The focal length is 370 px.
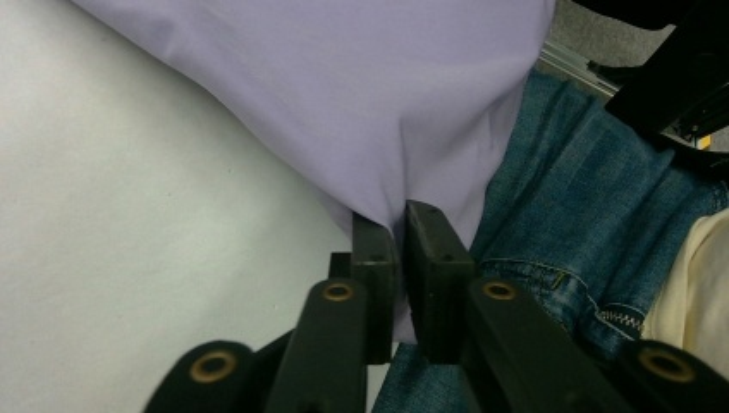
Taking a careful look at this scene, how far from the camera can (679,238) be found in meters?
0.225

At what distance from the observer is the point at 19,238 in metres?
0.108

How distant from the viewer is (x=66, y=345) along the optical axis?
10.1 centimetres

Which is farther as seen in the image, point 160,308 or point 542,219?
point 542,219

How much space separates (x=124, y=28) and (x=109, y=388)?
0.116 m

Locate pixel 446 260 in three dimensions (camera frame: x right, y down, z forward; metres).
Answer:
(0.017, 0.011, 0.077)

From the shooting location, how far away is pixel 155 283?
0.367 ft

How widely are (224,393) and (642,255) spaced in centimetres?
26.0

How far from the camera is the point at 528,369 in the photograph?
5.0 centimetres

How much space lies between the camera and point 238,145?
13.3 centimetres

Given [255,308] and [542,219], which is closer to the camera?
[255,308]

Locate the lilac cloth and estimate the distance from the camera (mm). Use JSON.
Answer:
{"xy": [344, 88], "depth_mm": 131}

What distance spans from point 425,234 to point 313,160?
37 millimetres

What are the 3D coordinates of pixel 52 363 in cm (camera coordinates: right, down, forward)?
(-8.3, 4.2, 9.9)

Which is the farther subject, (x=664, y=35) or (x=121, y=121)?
(x=664, y=35)

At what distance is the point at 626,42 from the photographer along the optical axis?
4.102 ft

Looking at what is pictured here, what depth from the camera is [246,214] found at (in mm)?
125

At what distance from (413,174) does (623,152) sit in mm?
222
